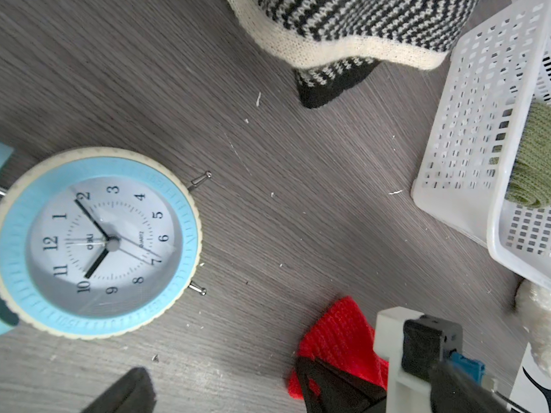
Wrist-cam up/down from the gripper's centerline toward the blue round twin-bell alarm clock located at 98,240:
Up
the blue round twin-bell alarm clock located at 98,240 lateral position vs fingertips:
Left 8.6 cm
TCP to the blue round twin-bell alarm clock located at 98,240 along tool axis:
5.6 cm
